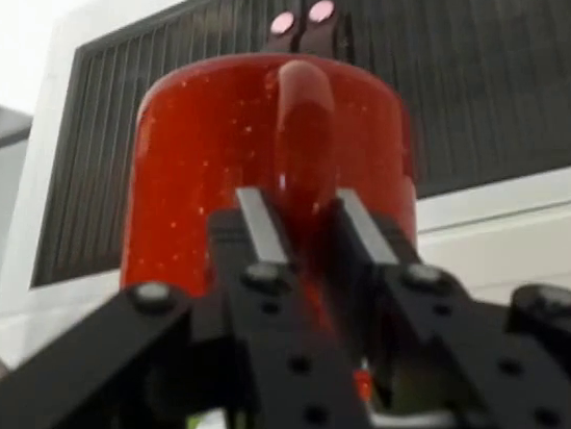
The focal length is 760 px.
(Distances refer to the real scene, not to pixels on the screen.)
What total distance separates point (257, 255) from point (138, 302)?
29mm

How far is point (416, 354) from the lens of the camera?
119 mm

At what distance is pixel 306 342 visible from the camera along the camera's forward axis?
106mm

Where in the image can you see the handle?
(306, 117)

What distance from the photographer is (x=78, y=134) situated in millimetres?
523

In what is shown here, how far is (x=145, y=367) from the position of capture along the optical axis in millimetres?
108

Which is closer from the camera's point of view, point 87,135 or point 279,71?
point 279,71

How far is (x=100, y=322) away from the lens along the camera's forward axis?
0.112m

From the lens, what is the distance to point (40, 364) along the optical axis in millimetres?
102

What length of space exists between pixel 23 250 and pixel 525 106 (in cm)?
32.0

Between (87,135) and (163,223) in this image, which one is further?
(87,135)

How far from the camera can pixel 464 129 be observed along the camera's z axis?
0.379 m

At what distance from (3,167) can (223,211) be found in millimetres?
974

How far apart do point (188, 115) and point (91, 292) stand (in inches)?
11.43

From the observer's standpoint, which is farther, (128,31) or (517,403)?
(128,31)

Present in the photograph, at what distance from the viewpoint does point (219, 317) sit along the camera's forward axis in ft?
0.416

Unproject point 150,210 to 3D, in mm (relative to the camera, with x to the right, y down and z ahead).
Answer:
(-32, -1, 179)

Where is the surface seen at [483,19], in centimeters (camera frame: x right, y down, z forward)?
(9.8, -9.9, 40.2)
